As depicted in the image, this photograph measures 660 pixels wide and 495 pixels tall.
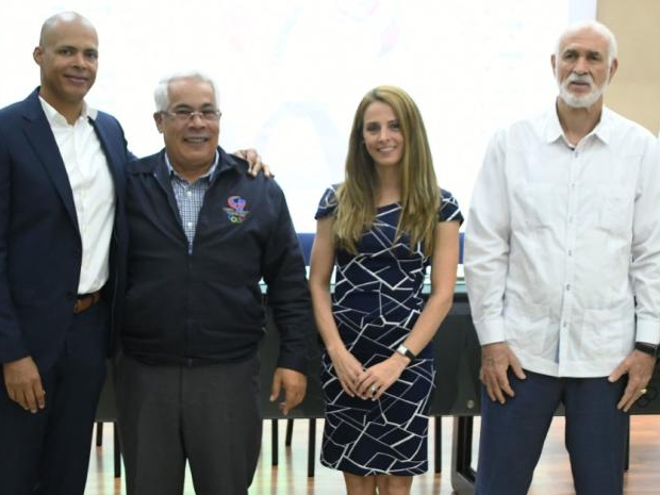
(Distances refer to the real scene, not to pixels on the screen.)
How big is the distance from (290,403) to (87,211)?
2.32ft

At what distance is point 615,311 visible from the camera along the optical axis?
7.48 ft

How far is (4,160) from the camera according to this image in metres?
2.19

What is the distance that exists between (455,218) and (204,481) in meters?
0.93

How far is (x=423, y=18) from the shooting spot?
19.0ft

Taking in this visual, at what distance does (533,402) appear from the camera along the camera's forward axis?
232cm

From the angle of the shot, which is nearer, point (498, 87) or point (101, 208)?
point (101, 208)

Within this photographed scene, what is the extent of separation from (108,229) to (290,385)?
607 mm

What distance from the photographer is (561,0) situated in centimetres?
587

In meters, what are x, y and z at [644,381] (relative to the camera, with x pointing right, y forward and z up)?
(0.78, 2.27, -0.33)

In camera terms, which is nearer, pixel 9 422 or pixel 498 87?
pixel 9 422

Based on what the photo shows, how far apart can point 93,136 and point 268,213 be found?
0.49 m

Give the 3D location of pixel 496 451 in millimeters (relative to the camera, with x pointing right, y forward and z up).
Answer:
(424, 2352, -520)

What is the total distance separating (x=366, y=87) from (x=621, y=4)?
5.86ft

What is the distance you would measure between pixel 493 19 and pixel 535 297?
12.7 ft

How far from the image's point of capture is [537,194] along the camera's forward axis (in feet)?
7.54

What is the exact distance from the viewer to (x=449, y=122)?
5858 mm

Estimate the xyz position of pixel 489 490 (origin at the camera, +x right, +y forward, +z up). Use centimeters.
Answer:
(41, 237, -62)

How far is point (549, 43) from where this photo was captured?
231 inches

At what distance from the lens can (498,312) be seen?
2.33m

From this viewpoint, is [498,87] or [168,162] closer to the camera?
[168,162]
